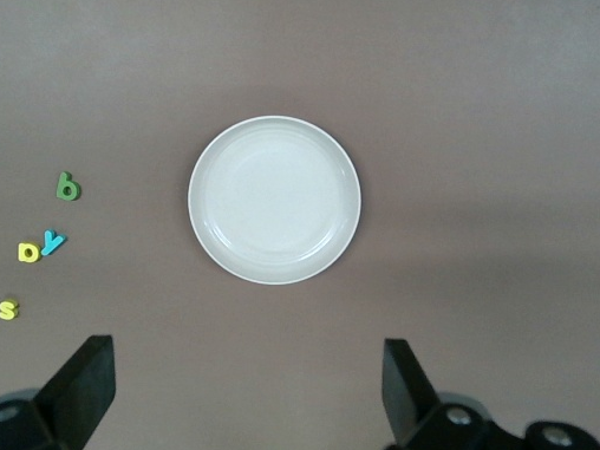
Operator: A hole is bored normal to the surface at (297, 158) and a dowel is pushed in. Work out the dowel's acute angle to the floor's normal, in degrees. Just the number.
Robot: 3
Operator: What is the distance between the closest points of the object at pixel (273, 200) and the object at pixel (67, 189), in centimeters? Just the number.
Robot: 13.9
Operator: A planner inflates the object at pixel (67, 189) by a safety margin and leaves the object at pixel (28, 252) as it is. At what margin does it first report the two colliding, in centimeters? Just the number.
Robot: 6.8
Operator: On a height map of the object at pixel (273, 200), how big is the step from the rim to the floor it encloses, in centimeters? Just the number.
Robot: 1.8
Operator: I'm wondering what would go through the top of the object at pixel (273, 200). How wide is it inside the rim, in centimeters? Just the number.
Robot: 18.7
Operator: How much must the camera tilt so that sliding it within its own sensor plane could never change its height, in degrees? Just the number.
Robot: 15
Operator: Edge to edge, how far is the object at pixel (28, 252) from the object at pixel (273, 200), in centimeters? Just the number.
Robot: 20.0
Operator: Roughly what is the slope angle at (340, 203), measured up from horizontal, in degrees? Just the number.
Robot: 26
